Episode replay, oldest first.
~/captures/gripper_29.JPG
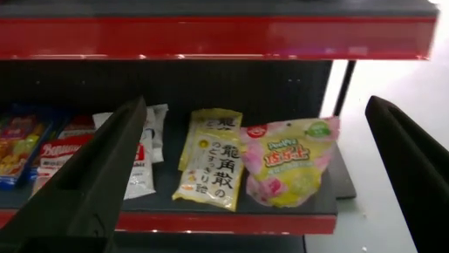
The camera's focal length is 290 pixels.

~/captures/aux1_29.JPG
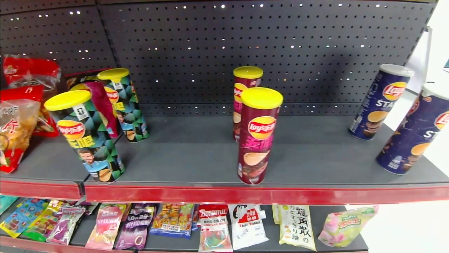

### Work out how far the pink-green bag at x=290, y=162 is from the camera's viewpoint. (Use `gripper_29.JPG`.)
51.9 cm

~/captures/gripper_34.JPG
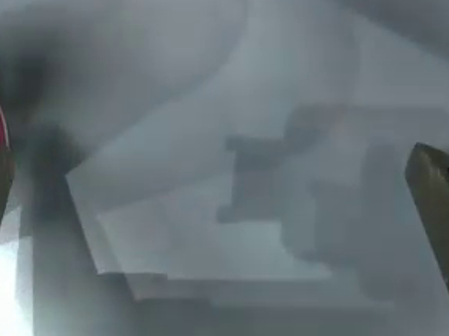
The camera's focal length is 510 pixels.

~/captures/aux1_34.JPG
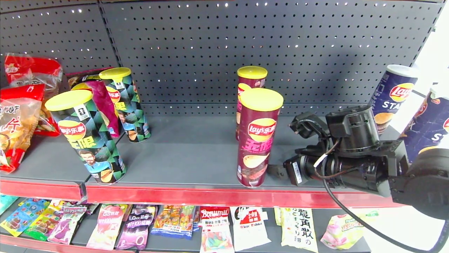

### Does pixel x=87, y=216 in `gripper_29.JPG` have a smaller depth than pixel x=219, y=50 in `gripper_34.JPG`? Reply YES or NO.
YES

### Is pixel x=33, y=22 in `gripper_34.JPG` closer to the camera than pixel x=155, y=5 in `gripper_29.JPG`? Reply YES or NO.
YES

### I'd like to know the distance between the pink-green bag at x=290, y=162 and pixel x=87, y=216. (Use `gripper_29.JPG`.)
47.1 cm

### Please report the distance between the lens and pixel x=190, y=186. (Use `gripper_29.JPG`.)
60.6 cm

